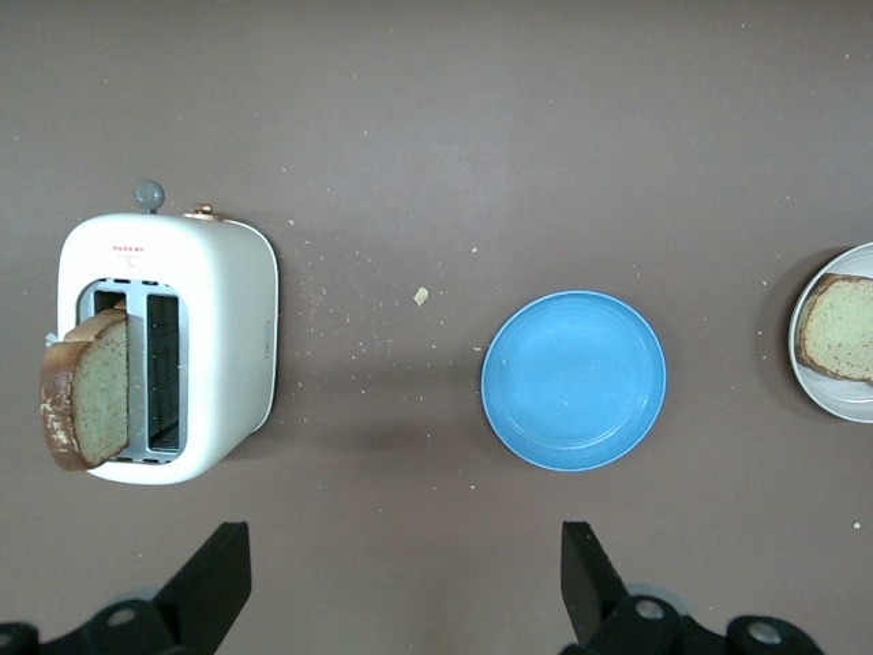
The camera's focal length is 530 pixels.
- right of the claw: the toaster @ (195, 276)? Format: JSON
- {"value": false}
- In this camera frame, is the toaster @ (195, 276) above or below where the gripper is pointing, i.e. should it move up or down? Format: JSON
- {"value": "up"}
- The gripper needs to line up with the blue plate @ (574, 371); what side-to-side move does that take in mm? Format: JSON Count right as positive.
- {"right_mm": 156}
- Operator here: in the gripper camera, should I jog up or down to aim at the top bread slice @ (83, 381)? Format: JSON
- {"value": "up"}
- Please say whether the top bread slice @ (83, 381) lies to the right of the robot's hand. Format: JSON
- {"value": false}
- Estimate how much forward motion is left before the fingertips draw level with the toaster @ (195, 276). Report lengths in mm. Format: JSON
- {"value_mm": 253}
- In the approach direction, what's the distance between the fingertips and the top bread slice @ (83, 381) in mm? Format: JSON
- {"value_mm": 199}
